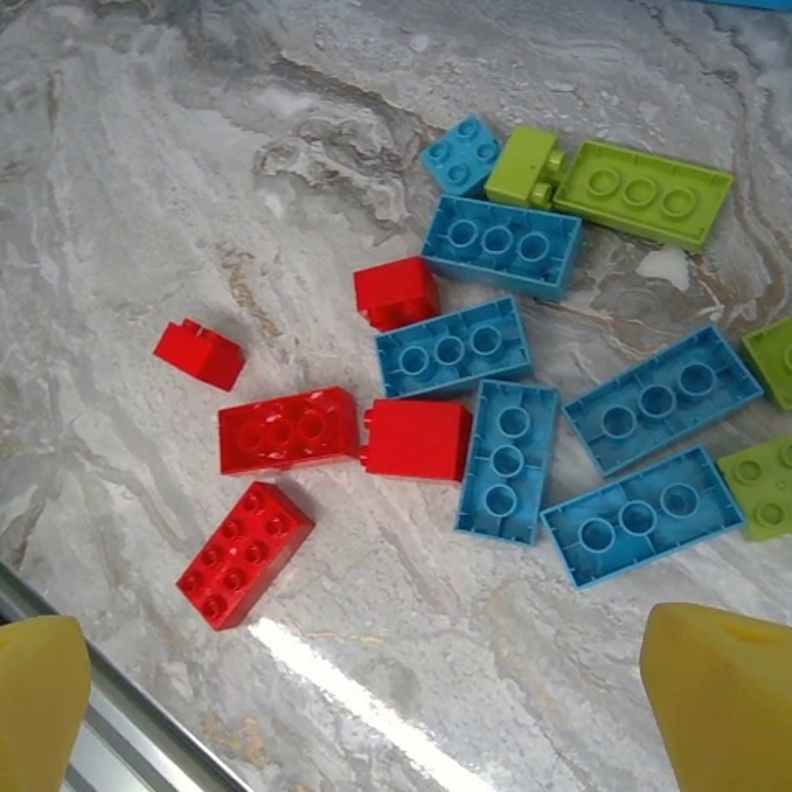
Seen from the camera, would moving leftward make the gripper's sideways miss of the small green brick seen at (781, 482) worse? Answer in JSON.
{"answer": "yes"}
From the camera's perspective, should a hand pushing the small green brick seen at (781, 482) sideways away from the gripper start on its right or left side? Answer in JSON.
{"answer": "left"}
